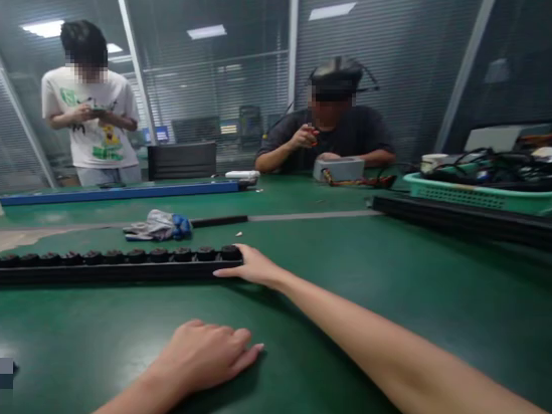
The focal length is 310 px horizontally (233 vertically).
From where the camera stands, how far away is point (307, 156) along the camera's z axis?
1736 millimetres

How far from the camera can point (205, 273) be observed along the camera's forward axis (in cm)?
51.0

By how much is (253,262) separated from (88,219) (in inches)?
29.57

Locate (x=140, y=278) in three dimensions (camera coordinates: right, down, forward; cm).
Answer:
(-23.2, 15.7, 49.9)

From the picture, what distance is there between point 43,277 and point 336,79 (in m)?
1.437

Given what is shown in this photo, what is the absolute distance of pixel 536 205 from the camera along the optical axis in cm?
75.9

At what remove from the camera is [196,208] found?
1.039 metres

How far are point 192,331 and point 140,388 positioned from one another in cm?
9.2

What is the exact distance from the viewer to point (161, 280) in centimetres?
49.9

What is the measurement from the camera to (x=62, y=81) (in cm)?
169.7

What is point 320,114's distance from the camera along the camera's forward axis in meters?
1.703

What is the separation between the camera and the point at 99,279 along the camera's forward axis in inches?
19.17

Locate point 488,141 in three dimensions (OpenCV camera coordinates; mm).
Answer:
(674, -253, 1348)

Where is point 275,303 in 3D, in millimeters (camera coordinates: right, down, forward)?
(4, 183, 442)

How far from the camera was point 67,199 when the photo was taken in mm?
1146
